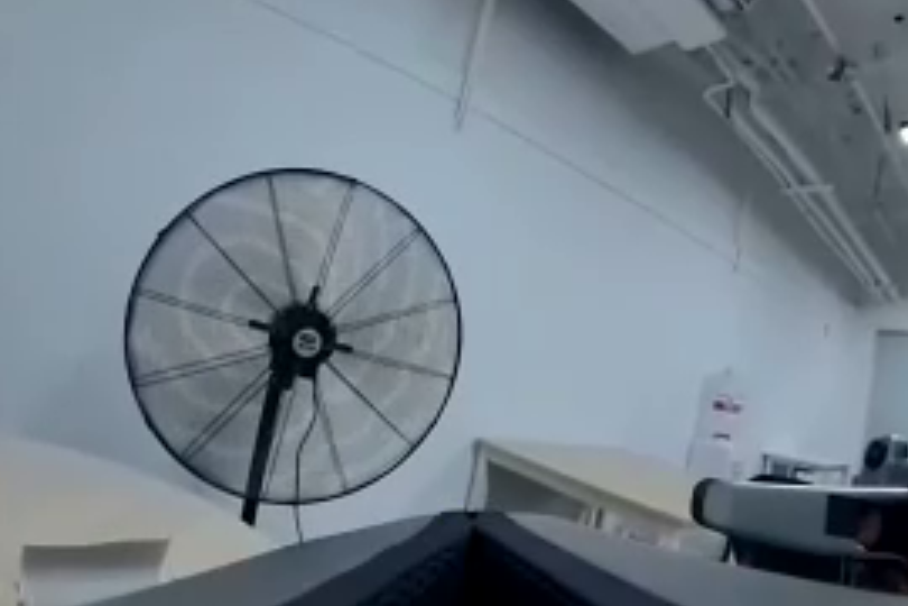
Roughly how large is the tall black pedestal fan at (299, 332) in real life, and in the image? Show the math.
True span ≈ 79.9 cm
Edge pixels: (142, 412), (443, 261)
Apparent span = √((443 − 142)² + (412 − 261)²) = 337 px
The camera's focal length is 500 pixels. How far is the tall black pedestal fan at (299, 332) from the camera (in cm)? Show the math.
Depth = focal length × true span ÷ apparent span = 500 × 79.9 ÷ 337 = 118.5 cm
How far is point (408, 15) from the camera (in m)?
2.056
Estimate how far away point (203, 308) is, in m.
1.062
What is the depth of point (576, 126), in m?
2.611
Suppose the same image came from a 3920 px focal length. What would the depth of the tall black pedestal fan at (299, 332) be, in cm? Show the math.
Depth = focal length × true span ÷ apparent span = 3920 × 79.9 ÷ 337 = 929.4 cm
